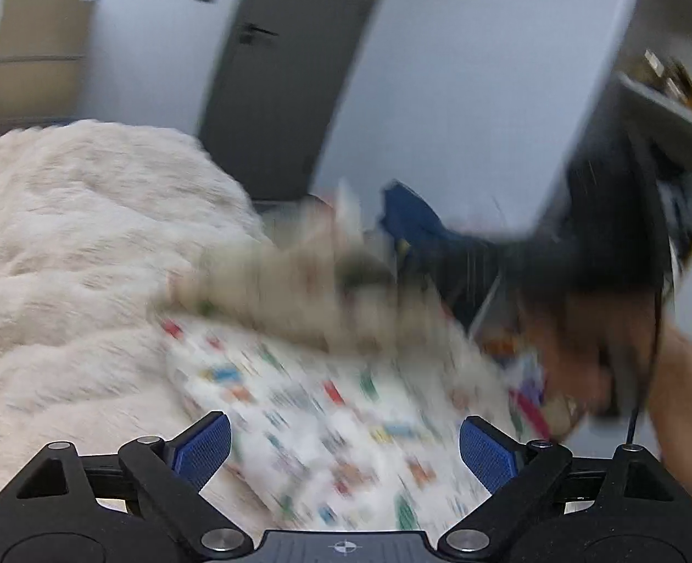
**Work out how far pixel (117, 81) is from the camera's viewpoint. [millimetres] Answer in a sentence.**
From the lens, pixel (117, 81) is about 1571 millimetres away.

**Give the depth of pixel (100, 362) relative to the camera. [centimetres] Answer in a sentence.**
Pixel (100, 362) is at a depth of 24.7 centimetres.

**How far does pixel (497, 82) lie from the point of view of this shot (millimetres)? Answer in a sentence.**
The camera sees pixel (497, 82) at a depth of 1708 millimetres.

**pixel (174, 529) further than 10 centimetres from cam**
no

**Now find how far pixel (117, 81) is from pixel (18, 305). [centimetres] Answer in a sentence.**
The 3D distance between pixel (18, 305) and pixel (117, 81) comes to 180.8 centimetres.

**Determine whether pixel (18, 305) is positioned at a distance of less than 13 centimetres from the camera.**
no

